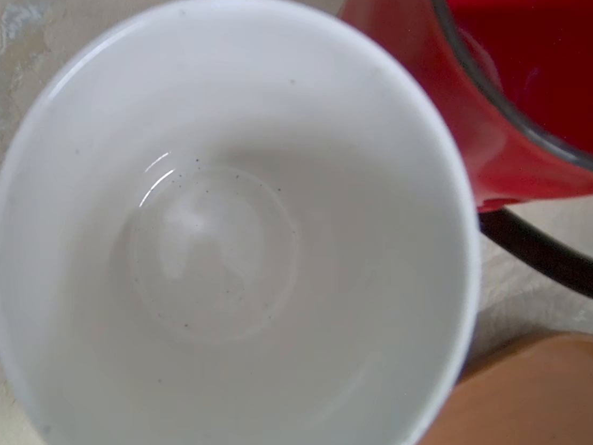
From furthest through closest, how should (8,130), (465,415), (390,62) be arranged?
1. (465,415)
2. (8,130)
3. (390,62)

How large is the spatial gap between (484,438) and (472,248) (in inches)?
4.98

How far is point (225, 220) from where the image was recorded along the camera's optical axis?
12.9 cm

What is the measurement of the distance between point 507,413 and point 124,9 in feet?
0.726

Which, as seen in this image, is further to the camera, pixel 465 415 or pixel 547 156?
pixel 465 415

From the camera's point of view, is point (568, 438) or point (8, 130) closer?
point (8, 130)

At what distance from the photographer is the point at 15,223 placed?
5.3 cm

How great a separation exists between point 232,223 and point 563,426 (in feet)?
0.509

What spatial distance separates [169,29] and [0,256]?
0.047m

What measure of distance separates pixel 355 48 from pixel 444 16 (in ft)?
0.060

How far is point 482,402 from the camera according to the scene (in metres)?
0.167

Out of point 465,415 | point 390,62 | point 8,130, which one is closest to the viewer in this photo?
point 390,62

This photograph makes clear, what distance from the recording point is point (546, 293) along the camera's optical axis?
7.13 inches

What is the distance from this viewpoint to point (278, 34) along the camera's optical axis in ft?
0.220

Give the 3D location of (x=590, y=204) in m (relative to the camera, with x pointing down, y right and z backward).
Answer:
(-0.007, 0.120, -0.189)

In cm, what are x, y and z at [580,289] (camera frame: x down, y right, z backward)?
(1.9, 8.1, -13.1)

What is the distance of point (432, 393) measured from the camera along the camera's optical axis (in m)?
0.071

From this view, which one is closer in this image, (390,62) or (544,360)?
(390,62)

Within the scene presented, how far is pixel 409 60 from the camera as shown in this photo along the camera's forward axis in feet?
0.272

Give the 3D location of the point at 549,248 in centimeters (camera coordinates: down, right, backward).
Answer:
(0.8, 7.8, -14.0)

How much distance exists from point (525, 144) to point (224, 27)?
59 millimetres

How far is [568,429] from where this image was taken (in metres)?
0.175

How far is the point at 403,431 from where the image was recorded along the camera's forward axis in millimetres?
69
